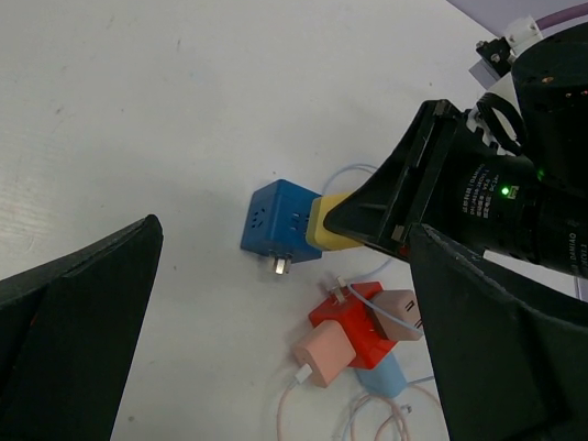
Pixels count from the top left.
To get my fingers lined up with the yellow plug at (319, 228), which way and how far do I move sideways (cm)? Round it. Just the number. Count left as positive. -> -2
How far in front of the end effector tip, along its axis, is the blue cube at (276, 222) (cm)? Round it. Just the number. -> 13
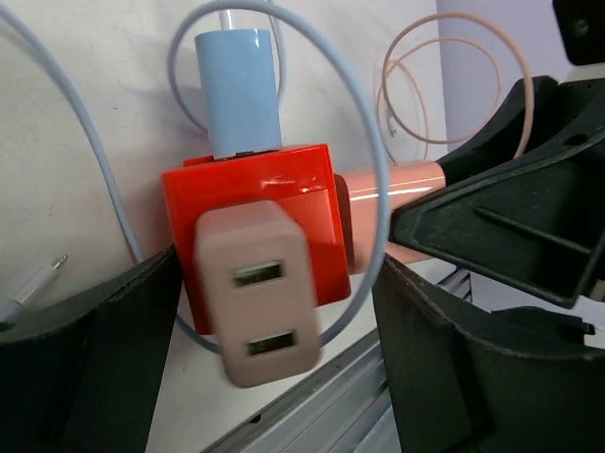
How far in front of the end effector tip, along its axis, is the blue charger at (236, 87) (cm)? Round it. Just the number. -> 3
